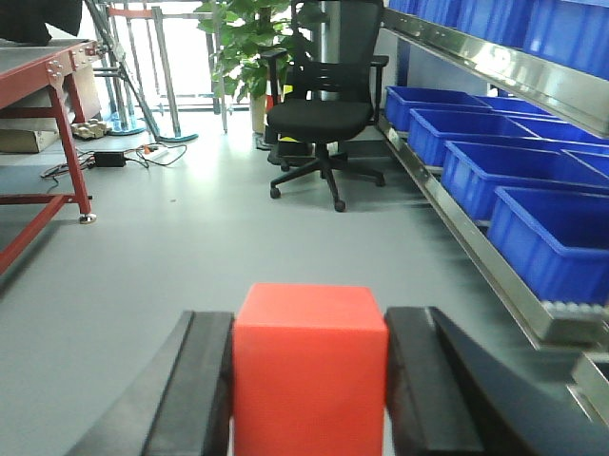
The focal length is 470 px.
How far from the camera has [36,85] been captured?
1865 mm

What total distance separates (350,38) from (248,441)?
2.571m

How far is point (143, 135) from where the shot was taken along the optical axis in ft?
11.462

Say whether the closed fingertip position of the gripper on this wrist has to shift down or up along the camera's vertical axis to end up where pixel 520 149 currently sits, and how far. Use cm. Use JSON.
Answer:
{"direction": "up", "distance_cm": 25.1}

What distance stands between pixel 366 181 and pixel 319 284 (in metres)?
1.008

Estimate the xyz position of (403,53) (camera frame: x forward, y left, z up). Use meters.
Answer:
(2.650, -0.566, 0.885)

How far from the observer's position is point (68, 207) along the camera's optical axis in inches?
97.67

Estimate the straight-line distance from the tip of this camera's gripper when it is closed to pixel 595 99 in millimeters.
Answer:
1019

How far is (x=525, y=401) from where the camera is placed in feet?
0.251

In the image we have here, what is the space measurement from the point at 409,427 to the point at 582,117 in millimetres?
1059

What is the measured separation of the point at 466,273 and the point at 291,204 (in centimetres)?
95.1

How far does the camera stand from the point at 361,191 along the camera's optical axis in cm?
255.5

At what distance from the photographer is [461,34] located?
1.480 meters

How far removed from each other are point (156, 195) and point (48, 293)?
2.906ft

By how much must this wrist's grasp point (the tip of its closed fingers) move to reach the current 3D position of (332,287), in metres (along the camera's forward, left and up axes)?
(0.008, -0.008, 0.009)

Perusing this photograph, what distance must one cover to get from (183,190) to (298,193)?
2.139 ft

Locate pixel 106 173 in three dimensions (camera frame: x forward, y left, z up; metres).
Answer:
(2.886, 1.202, 0.230)

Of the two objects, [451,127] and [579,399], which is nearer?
[579,399]

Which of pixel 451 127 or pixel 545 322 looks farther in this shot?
pixel 451 127

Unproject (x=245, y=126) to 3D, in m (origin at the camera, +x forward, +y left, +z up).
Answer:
(3.641, 0.450, 0.654)

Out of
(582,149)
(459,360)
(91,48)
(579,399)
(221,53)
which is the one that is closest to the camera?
(459,360)

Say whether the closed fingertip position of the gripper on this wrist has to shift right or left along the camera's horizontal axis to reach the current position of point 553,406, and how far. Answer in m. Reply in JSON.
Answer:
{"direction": "right", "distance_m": 0.040}

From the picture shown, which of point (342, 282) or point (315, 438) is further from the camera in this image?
point (342, 282)

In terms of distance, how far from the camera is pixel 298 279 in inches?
72.57

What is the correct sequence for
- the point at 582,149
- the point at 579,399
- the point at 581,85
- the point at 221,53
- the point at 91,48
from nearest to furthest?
1. the point at 581,85
2. the point at 579,399
3. the point at 582,149
4. the point at 91,48
5. the point at 221,53

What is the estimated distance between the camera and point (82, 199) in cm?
227.0

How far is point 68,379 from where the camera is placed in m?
1.425
